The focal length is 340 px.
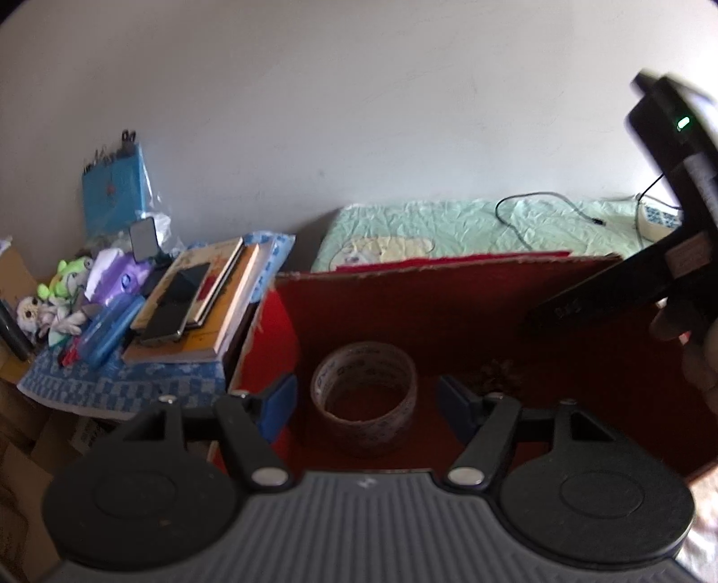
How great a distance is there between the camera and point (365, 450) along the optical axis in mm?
244

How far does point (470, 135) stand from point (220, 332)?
20.50 inches

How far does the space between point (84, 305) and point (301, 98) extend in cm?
58.0

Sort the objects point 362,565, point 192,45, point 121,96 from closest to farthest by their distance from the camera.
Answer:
point 362,565, point 192,45, point 121,96

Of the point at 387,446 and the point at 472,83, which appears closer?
the point at 387,446

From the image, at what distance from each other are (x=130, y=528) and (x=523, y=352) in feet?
1.039

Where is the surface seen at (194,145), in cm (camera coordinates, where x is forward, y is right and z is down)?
(57.0, -36.0, -31.4)

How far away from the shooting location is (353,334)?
0.926ft

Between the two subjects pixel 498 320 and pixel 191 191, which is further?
pixel 191 191

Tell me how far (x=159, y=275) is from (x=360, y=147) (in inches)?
18.15

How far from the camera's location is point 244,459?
6.5 cm

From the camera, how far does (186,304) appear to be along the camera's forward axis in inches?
16.73

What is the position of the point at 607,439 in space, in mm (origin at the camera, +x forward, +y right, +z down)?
(66, 64, 38)

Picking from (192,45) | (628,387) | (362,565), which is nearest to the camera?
(362,565)

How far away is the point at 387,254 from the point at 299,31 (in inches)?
16.62

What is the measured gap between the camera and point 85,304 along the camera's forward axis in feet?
1.564

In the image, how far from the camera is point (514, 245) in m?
0.475

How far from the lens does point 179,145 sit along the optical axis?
56.8cm

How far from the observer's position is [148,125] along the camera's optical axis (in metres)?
0.532

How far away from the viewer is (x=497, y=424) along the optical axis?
81 millimetres

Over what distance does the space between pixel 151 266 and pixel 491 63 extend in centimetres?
74.7

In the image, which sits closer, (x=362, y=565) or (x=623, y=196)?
(x=362, y=565)

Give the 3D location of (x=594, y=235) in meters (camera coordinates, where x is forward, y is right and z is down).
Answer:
(0.471, 0.386, -0.107)
